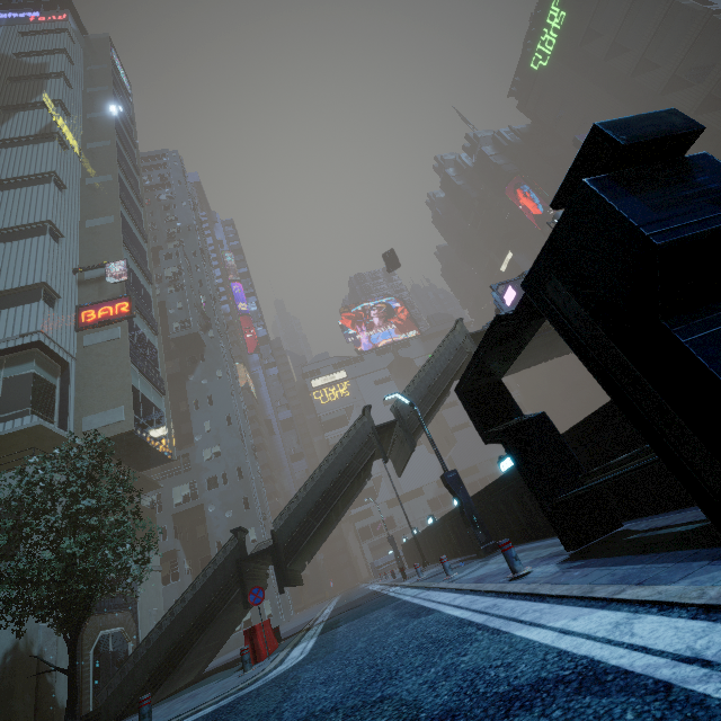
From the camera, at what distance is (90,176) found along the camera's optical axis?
3197 centimetres

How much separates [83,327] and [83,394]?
5015mm

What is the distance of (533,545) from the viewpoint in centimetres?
975

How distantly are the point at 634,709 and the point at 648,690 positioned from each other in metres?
0.17

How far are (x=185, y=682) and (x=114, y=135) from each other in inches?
1747

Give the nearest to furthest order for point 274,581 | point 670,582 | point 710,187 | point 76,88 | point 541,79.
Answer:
1. point 670,582
2. point 710,187
3. point 274,581
4. point 76,88
5. point 541,79

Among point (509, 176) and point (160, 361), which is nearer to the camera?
point (160, 361)

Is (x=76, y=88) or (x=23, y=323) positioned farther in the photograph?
(x=76, y=88)

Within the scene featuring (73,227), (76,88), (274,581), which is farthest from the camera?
(76,88)

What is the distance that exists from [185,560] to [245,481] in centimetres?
881

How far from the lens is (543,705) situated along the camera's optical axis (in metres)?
2.15

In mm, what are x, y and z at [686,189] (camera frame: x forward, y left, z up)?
(3668, -3318, 1737)

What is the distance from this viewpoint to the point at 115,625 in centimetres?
1819

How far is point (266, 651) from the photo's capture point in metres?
11.0

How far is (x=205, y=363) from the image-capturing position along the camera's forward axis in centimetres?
4238

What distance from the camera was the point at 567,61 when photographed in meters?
63.2

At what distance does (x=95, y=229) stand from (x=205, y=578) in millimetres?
28157

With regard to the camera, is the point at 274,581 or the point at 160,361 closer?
the point at 160,361

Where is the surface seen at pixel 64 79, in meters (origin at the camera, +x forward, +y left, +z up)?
(36.31, 29.79, 28.31)

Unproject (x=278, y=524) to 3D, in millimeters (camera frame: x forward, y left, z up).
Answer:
(14555, 3298, -6618)

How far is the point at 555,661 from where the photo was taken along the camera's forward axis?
2631 mm

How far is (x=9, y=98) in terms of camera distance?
32750 mm

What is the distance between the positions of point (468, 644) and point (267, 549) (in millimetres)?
11144
